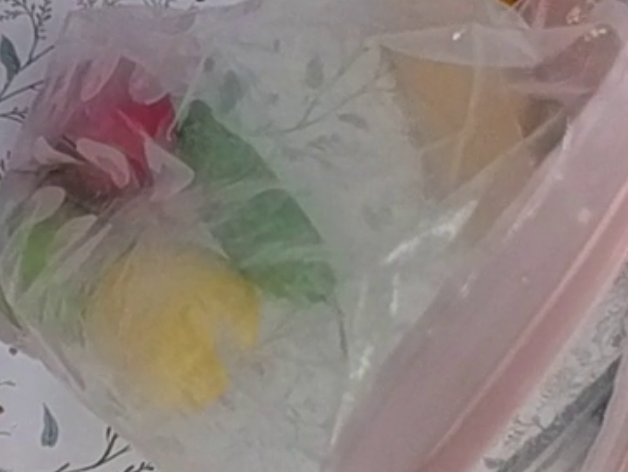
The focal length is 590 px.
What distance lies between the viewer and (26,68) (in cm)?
31.7

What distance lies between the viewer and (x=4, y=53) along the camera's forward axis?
31.1 cm

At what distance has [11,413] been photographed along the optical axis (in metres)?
0.307

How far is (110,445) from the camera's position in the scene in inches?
13.03

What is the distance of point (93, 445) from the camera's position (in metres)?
0.327

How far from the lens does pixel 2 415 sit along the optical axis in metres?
0.305

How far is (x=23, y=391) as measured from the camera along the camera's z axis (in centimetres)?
31.1

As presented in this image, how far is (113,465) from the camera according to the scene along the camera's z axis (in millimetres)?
331
